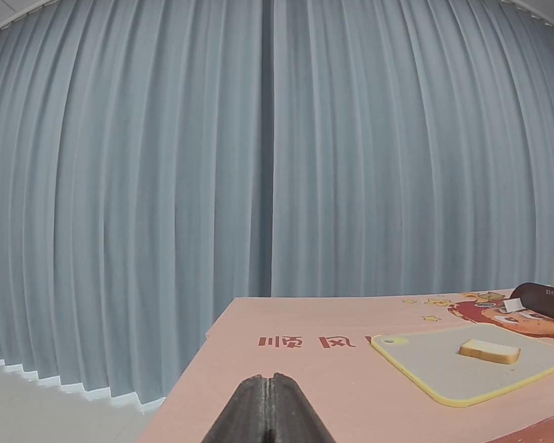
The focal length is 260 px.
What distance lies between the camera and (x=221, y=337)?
38.1 cm

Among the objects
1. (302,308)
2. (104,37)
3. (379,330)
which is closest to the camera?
(379,330)

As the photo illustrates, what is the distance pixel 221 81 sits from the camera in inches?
48.08

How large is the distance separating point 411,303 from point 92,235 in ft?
4.590

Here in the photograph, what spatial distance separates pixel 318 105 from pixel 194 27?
2.743 feet

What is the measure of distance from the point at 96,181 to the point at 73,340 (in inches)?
34.42

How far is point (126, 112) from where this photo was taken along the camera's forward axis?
48.05 inches

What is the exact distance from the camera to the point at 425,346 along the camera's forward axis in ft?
1.065

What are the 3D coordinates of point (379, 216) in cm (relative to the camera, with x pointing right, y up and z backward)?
(48.9, 2.9, -122.1)

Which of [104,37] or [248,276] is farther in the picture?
[104,37]

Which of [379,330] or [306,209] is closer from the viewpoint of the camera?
[379,330]

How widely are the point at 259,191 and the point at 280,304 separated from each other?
0.681 meters

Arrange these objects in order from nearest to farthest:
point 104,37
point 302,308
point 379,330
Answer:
point 379,330 < point 302,308 < point 104,37

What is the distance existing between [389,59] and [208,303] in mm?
1585

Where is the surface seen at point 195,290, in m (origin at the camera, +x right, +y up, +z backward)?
(-0.378, -0.320, -1.167)

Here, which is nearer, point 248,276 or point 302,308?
point 302,308

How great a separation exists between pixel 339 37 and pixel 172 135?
3.471ft

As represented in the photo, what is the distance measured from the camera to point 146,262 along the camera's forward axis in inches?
46.46

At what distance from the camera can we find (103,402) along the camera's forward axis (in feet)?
3.370

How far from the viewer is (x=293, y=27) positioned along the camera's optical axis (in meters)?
1.288

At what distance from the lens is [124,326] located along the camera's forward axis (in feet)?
3.772

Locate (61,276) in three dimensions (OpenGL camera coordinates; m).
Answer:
(-1.159, -0.278, -1.136)

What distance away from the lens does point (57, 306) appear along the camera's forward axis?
111.1 cm
